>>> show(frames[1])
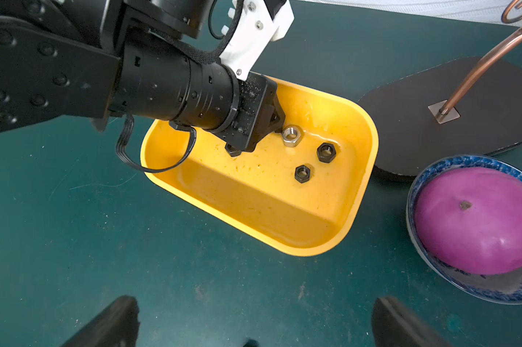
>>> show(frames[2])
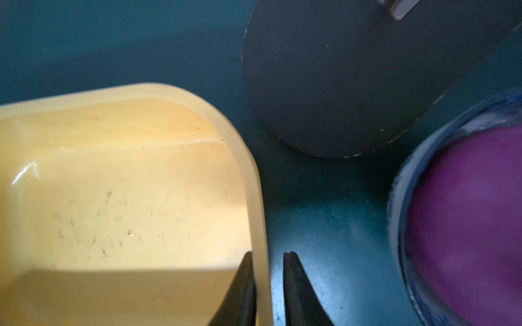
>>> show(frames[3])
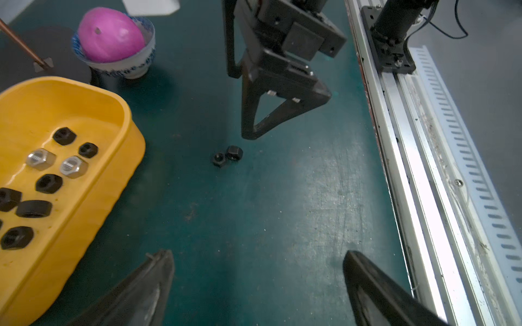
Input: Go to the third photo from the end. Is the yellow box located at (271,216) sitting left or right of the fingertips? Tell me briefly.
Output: Right!
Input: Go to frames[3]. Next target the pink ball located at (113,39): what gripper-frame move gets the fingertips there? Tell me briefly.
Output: I'd say 0.192 metres to the left, 0.110 metres up and 0.220 metres forward.
